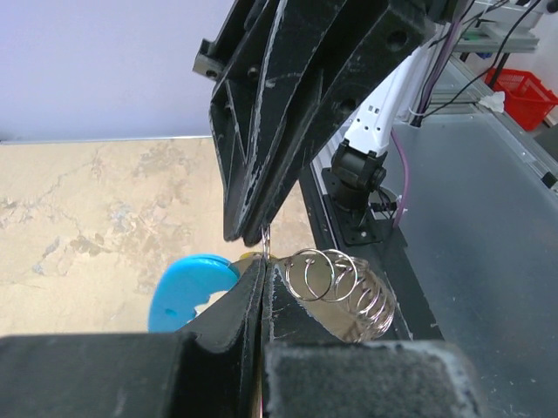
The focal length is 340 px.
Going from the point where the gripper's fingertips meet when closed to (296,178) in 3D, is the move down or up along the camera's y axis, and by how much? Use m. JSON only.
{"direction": "up", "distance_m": 0.040}

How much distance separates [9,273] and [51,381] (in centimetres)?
64.3

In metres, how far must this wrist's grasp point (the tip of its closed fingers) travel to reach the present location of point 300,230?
0.48

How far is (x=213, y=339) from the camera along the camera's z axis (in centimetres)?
6.9

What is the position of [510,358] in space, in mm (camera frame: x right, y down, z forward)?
(326, 212, 485)

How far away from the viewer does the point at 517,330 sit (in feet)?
1.69

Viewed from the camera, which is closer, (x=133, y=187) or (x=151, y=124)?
(x=133, y=187)

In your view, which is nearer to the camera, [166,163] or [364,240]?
[364,240]

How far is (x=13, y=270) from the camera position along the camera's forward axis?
1.725ft

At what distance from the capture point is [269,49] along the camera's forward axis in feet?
0.42

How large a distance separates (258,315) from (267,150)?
0.08m

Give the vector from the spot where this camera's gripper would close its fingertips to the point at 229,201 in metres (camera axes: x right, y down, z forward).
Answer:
(-0.018, -0.029, 0.012)

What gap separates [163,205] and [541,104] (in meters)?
2.44

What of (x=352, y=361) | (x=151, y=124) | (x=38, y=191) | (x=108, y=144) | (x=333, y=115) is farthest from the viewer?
(x=151, y=124)

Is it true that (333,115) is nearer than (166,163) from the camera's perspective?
Yes

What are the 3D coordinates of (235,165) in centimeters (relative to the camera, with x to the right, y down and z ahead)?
(-2.3, -2.2, 16.4)

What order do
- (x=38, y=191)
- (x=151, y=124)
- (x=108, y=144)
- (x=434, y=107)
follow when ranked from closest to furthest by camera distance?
(x=38, y=191)
(x=108, y=144)
(x=151, y=124)
(x=434, y=107)

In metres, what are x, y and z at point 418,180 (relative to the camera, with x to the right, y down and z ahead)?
(0.286, -0.067, 0.726)

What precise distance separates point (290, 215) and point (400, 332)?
27.6 cm

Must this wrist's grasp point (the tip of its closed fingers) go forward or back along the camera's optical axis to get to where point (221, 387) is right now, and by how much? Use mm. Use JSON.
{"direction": "back", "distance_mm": 98}

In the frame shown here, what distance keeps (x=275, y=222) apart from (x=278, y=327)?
0.55 metres

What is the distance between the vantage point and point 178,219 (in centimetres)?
61.7

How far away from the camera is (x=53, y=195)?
2.072 feet

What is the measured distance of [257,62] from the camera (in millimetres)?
160

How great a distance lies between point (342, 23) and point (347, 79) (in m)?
0.02

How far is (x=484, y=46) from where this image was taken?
95.6 cm

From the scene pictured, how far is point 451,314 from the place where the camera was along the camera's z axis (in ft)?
1.72
